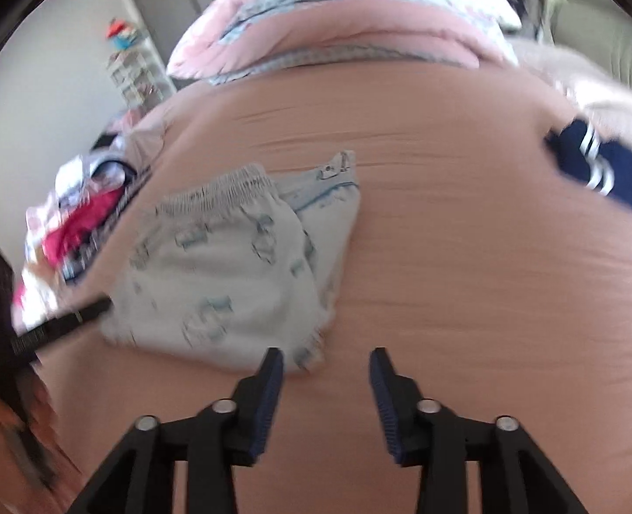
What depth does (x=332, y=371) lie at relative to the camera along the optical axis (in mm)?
148

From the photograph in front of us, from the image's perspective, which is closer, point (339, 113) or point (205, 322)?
point (205, 322)

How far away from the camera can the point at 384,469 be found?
0.106 meters

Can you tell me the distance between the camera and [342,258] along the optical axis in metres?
0.192

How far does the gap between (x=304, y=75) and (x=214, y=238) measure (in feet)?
1.740

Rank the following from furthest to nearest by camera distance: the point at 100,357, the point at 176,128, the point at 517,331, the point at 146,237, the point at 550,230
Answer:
the point at 176,128, the point at 146,237, the point at 100,357, the point at 550,230, the point at 517,331

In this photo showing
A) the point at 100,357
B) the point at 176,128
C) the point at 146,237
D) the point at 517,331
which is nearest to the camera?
the point at 517,331

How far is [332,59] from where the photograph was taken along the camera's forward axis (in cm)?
57.9

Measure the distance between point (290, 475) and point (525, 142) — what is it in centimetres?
39.5

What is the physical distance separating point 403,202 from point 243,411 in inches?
7.67

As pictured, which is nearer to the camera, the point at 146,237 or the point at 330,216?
the point at 330,216

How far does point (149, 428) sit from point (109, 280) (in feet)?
0.978

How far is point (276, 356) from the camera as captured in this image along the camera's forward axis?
105 millimetres

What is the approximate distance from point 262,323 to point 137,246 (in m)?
0.214

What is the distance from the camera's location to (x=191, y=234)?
235mm

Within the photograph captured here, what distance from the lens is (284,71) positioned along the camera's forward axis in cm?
62.8

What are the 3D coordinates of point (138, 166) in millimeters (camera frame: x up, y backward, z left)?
(186, -430, 345)

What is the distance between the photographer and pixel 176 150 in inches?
18.02

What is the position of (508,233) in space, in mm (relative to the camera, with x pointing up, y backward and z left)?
(22, -172, -146)

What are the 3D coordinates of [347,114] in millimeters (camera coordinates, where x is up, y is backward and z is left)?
(202, -346, -42)

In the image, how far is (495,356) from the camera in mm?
125

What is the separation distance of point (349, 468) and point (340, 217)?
0.543ft

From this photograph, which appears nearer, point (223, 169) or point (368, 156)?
point (368, 156)
